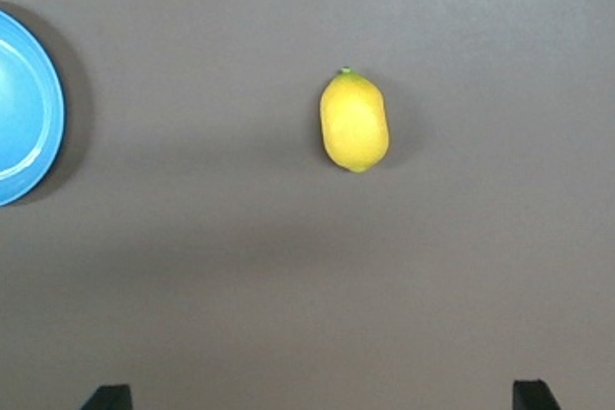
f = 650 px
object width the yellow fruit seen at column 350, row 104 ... 5.4 cm
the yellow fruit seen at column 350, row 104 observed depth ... 55.4 cm
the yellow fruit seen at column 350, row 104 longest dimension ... 9.2 cm
